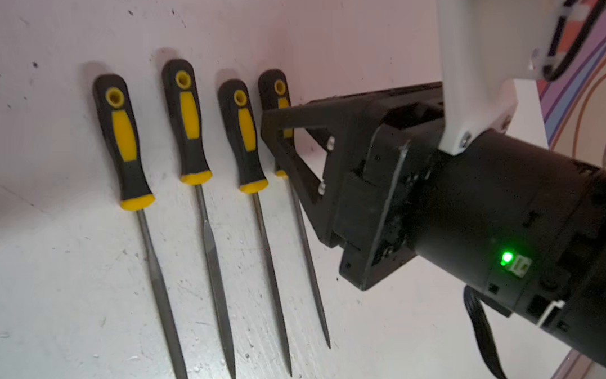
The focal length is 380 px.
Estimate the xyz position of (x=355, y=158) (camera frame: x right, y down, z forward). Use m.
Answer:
(0.021, -0.011, 0.167)

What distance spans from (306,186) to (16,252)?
143 mm

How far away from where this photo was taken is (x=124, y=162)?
0.17m

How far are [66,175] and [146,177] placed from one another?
0.127ft

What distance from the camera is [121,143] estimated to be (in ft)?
0.57

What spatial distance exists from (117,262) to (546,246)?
18.3 cm

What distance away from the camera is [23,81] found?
16.2 cm

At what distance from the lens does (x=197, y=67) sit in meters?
0.22

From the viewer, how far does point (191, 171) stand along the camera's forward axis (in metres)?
0.20

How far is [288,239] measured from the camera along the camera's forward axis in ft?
0.81

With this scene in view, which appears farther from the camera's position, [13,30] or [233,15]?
[233,15]

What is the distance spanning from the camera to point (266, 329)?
23.0 cm

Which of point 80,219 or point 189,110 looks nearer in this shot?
point 80,219

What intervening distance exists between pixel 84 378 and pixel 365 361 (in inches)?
7.69

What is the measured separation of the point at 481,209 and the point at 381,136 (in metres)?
0.05

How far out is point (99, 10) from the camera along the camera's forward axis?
0.614 ft

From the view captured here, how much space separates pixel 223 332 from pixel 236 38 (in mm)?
165

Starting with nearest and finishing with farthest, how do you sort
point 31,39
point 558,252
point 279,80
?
point 558,252
point 31,39
point 279,80

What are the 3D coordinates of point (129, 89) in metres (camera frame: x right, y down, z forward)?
(-0.091, -0.048, 0.192)

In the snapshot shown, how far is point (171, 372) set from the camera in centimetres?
18.9

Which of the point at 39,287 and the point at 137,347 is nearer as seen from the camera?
the point at 39,287

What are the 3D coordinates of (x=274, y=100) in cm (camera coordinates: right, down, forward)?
(-1.8, -4.9, 23.3)

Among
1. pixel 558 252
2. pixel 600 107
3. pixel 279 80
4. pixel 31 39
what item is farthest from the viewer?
pixel 600 107
